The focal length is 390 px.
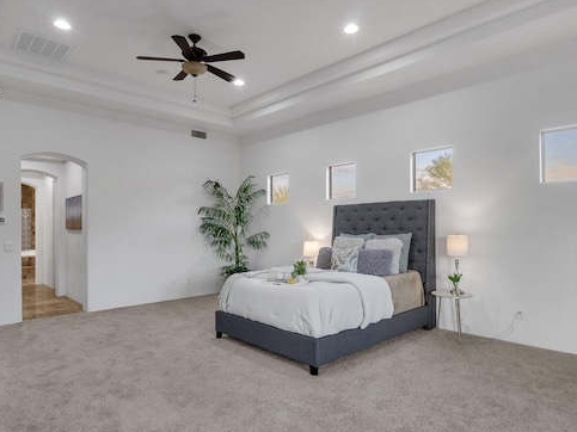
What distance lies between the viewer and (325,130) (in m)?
6.22

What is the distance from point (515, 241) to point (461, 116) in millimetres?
1581

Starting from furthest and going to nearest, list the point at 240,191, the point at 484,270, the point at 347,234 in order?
the point at 240,191 → the point at 347,234 → the point at 484,270

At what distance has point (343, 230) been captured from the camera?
5.71 meters

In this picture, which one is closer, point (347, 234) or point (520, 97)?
point (520, 97)

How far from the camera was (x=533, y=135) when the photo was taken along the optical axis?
4104mm

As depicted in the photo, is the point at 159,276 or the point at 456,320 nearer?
the point at 456,320

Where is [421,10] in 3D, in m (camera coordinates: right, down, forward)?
(1.29, -2.00, 3.81)

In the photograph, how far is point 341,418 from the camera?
2.54m

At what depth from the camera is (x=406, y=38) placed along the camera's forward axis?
4360 millimetres

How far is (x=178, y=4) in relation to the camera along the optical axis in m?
3.60

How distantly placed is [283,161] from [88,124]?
3155 millimetres

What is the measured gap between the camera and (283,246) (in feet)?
22.6

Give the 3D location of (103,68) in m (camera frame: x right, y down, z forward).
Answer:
(-2.46, -1.95, 5.09)

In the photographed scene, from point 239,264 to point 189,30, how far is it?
407 centimetres

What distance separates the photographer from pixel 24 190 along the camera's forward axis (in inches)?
438

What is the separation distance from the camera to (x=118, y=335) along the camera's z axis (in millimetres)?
4467

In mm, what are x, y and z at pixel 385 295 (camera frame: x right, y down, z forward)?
(1010, 833, 4039)

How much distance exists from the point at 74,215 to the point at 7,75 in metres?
2.63

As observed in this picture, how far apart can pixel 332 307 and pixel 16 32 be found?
173 inches

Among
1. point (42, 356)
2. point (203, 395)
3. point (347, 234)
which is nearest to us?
point (203, 395)

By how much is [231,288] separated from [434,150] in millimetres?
3072

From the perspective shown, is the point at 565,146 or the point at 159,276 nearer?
the point at 565,146
